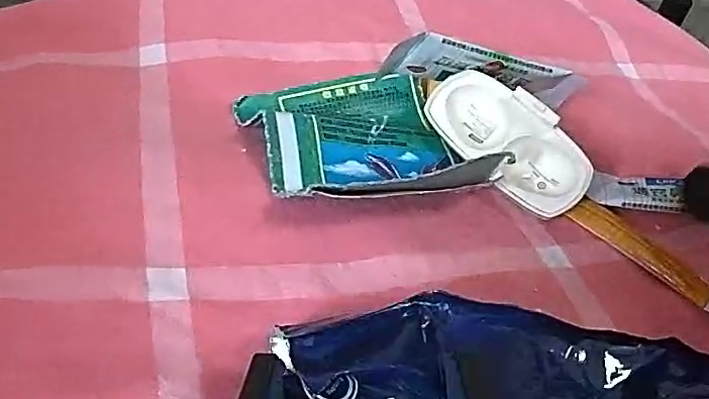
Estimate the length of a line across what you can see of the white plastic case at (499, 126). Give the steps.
True span ≈ 6.0 cm
Edge pixels: (446, 79), (581, 200)
Span in the image = √((581 − 446)² + (200 − 79)²) = 181 px
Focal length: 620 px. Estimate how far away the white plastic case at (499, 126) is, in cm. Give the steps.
Depth = focal length × true span ÷ span in the image = 620 × 6.0 ÷ 181 = 20.6 cm
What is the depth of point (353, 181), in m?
0.177
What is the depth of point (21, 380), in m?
0.115
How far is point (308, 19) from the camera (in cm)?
23.7
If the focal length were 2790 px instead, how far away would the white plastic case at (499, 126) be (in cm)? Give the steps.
Depth = focal length × true span ÷ span in the image = 2790 × 6.0 ÷ 181 = 92.5 cm
